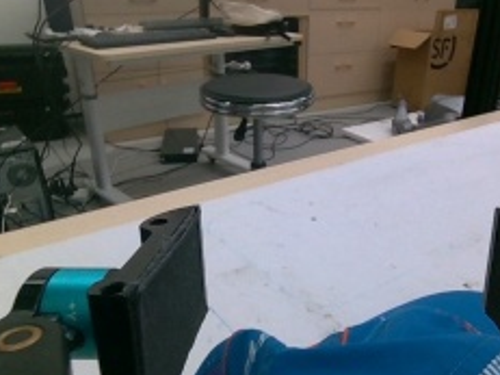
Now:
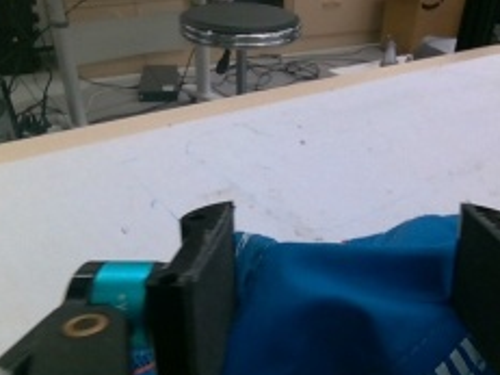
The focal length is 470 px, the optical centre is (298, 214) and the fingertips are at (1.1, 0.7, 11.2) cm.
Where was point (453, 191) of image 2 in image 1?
[454, 265]
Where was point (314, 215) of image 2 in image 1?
[324, 292]
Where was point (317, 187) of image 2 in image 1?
[326, 263]
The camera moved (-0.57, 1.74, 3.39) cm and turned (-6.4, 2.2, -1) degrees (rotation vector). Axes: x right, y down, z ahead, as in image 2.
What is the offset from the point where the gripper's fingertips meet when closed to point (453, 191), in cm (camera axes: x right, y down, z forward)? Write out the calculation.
Match in image 1: (454, 265)
Lens distortion: small
With the camera's turn undone = (454, 265) rotated by (6.4, -2.2, 1) degrees = (433, 215)
Parallax in y = 215 - 191 = 24 px
Pixels from centre = 215 - 214 = 1 px
Depth = (focal length × move down - pixels from centre × move ahead) / parallax = (470 × 1.74 - 1 × 3.39) / 24 = (817.8 - 3.39) / 24 = 814.41 / 24 = 33.9 cm
Right of the camera = (x - centre x) × depth / focal length = (453 - 298) × 33.9 / 470 = 11.2 cm
Down from the camera = (y - centre y) × depth / focal length = (191 - 214) × 33.9 / 470 = -1.7 cm
Offset = (right, down, depth) - fingertips = (11.2, -1.7, 33.9) - (1.1, 0.7, 11.2) = (10.1, -2.4, 22.7) cm
Would closing now pinch that exact spot? no
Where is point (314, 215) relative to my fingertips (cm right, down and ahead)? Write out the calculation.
Match in image 1: (324, 292)
Lens distortion: small
With the camera's turn undone = (324, 292) rotated by (6.4, -2.2, 1) degrees = (305, 239)
Parallax in y = 239 - 215 = 24 px
Pixels from centre = 239 - 214 = 25 px
Depth = (focal length × move down - pixels from centre × move ahead) / parallax = (470 × 1.74 - 25 × 3.39) / 24 = (817.8 - 84.75) / 24 = 733.05 / 24 = 30.5 cm
Right of the camera = (x - centre x) × depth / focal length = (314 - 298) × 30.5 / 470 = 1.0 cm
Down from the camera = (y - centre y) × depth / focal length = (215 - 214) × 30.5 / 470 = 0.1 cm
Offset = (right, down, depth) - fingertips = (1.0, 0.1, 30.5) - (1.1, 0.7, 11.2) = (-0.1, -0.6, 19.3) cm
Would closing now pinch that exact spot? no
